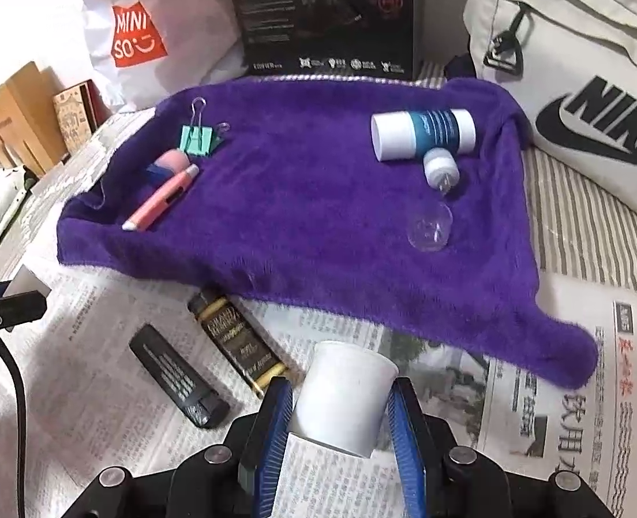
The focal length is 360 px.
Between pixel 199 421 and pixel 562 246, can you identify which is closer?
pixel 199 421

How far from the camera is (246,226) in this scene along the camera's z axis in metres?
0.243

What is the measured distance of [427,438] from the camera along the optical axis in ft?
0.257

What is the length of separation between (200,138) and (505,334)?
11.49 inches

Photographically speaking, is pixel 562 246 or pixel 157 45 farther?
pixel 157 45

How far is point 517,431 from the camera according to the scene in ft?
0.455

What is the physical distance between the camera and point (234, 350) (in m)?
0.181

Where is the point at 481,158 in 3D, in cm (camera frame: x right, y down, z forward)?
(12.5, -8.1, 24.8)

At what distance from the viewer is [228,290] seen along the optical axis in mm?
210

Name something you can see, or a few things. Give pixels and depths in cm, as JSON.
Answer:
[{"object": "white cup", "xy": [347, 395], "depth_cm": 10.2}, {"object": "newspaper", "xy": [345, 511], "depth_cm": 13.0}]

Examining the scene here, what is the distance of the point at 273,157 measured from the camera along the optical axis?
0.289 meters

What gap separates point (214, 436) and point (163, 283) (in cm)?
11.5

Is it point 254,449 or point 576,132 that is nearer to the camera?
point 254,449

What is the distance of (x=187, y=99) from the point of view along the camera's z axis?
0.344 metres

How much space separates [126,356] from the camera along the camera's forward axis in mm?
199

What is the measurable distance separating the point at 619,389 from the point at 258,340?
8.11 inches

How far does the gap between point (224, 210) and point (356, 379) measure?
0.618 feet

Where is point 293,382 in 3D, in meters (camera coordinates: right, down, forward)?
(-0.013, 0.062, 0.172)
